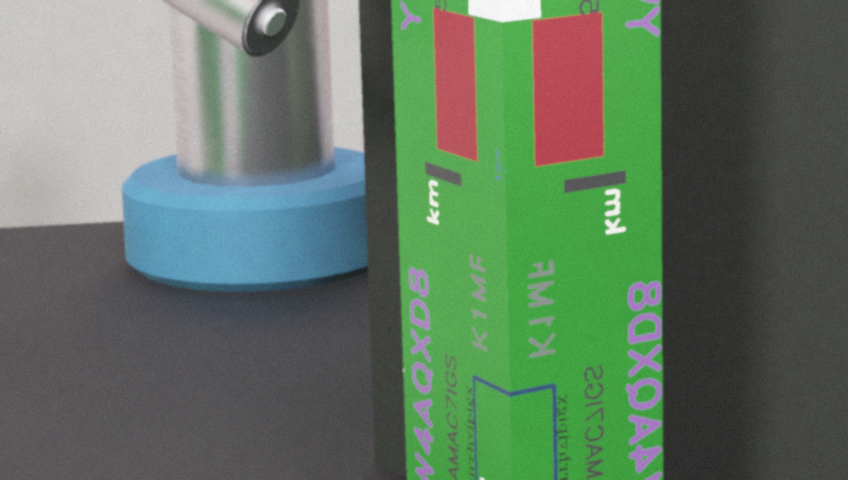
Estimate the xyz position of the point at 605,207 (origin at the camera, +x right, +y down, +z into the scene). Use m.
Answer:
(0.038, -0.007, 0.500)

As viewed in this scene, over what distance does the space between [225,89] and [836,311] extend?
0.37 m

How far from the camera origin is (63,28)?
3856mm

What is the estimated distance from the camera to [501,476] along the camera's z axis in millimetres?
506

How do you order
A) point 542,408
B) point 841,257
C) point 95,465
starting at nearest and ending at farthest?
point 542,408 < point 841,257 < point 95,465

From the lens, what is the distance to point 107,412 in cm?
73.6

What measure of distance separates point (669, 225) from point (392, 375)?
0.377 feet

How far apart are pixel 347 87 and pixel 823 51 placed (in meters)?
3.13

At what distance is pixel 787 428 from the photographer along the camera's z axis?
1.871 ft

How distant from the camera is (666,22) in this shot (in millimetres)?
573

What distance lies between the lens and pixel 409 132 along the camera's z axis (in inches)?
20.47

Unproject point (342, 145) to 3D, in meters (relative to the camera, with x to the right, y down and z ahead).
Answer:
(-0.125, -0.145, 3.682)

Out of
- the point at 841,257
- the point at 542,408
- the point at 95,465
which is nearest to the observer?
the point at 542,408

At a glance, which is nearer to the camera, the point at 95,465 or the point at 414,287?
the point at 414,287

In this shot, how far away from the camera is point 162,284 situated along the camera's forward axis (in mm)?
883

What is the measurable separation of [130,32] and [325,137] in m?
2.96

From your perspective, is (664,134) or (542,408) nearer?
(542,408)

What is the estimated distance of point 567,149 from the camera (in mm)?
493

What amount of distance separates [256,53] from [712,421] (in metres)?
0.15

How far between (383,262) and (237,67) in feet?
0.74

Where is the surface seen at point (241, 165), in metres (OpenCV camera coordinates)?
(-0.067, -0.027, 0.877)

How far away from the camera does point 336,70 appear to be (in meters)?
3.66
